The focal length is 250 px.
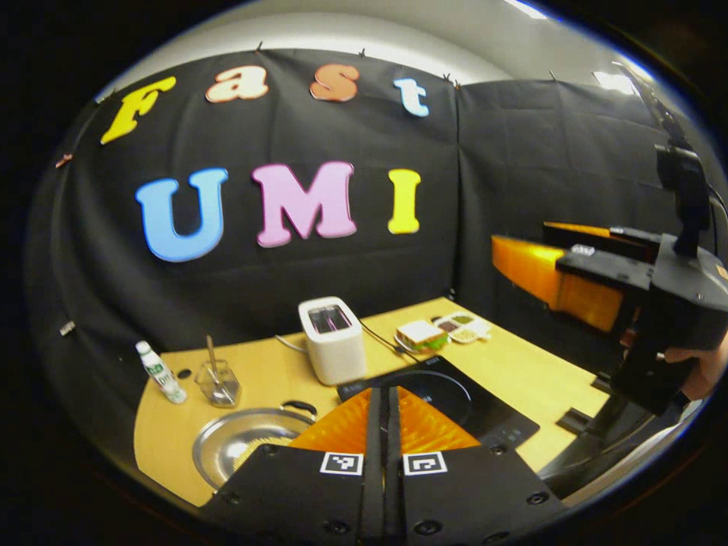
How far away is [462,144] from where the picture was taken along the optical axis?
3.262 feet

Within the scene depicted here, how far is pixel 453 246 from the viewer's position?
3.703 feet

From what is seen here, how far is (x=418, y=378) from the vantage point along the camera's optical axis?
45.5 centimetres

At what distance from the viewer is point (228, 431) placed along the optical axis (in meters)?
0.322

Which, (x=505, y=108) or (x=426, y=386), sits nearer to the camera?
(x=426, y=386)

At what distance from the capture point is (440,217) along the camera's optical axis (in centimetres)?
104.5

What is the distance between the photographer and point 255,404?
1.524 feet

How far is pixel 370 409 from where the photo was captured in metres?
0.107

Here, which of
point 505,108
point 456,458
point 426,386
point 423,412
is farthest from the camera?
point 505,108

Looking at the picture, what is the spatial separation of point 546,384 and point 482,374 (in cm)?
17.0

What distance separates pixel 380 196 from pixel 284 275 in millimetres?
489

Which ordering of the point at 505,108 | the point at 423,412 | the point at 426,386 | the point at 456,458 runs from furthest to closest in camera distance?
1. the point at 505,108
2. the point at 426,386
3. the point at 423,412
4. the point at 456,458

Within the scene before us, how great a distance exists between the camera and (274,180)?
0.736 m

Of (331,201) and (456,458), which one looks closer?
(456,458)

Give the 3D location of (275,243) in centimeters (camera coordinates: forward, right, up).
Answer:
(80.6, -30.7, 11.7)

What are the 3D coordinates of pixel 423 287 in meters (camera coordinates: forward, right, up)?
(1.118, 0.275, -0.074)

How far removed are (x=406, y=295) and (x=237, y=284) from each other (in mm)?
709

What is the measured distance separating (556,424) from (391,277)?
0.863 m

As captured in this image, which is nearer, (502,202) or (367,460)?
(367,460)

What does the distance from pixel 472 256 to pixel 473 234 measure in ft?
0.391

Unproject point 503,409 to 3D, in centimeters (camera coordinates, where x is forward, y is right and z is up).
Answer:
(31.5, 24.0, -27.6)

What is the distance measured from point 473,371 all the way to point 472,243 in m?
0.749

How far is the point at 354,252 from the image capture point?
932mm
